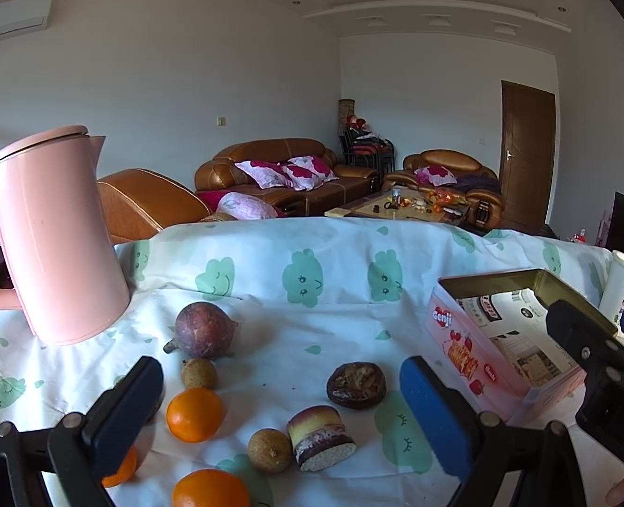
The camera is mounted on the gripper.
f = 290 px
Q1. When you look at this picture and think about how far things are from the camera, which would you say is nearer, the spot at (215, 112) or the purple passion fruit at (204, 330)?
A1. purple passion fruit at (204, 330)

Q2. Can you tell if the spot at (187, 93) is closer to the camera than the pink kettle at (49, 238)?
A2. No

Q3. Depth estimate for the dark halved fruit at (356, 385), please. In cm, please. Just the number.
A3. 17.5

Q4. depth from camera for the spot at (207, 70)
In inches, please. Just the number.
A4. 88.6

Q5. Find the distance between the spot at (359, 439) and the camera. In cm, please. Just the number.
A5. 15.2

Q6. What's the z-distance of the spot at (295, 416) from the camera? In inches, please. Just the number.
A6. 5.7

